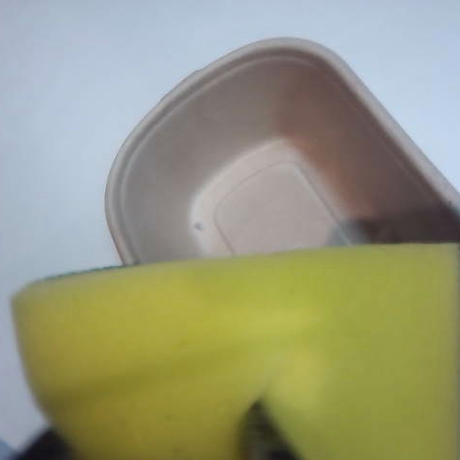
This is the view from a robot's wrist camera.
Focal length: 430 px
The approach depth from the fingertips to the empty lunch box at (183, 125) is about 12.9 centimetres.
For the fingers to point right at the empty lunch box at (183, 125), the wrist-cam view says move up.
